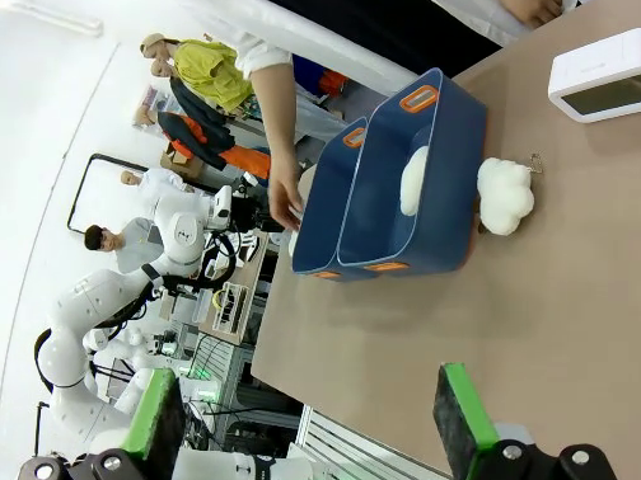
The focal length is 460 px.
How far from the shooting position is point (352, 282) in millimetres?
841

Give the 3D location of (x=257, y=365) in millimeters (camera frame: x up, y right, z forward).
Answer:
(-333, -170, 1193)

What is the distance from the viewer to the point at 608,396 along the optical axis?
32.5 cm

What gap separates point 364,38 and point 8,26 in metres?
5.439

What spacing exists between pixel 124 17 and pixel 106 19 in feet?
0.760

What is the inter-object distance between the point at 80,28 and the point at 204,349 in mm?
3900

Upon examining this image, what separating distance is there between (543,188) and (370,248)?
0.304 metres

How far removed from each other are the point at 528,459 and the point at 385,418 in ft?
1.846

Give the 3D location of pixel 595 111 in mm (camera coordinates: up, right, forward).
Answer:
(136, 284, 405)

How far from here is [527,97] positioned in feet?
1.789

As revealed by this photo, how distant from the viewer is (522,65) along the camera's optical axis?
57.0cm

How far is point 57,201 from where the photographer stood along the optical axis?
4.298m

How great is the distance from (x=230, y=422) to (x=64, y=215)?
342.3cm

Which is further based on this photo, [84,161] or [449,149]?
[84,161]

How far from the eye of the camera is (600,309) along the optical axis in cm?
36.3

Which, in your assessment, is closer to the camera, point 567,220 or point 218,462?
point 567,220

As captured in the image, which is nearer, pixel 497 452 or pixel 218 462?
pixel 497 452

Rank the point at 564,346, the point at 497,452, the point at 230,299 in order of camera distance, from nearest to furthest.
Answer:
1. the point at 497,452
2. the point at 564,346
3. the point at 230,299

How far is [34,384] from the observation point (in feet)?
12.501

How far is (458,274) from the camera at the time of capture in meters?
0.574

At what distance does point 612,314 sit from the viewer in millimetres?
351

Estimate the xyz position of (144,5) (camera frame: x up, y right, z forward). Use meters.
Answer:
(2.333, -1.777, 3.955)

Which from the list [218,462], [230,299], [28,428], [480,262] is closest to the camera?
[480,262]
